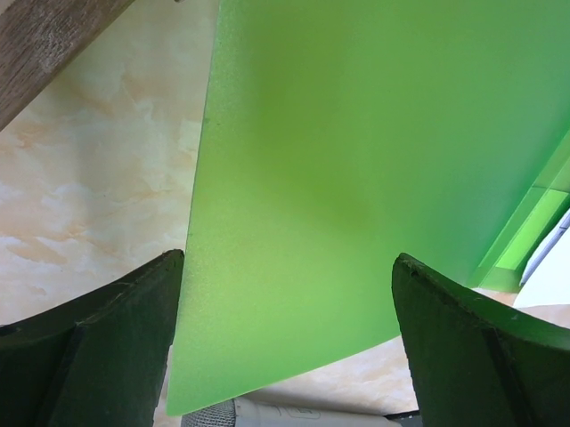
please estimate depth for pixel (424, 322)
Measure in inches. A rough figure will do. Roughly 4 in.
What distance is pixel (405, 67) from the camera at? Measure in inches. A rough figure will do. The camera is 6 in from pixel (405, 67).
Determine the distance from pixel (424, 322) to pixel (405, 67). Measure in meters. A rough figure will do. Approximately 0.10 m.
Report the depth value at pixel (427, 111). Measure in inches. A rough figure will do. 7 in.
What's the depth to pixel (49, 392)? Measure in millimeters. I'd say 67 mm.
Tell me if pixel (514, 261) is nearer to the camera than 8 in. no
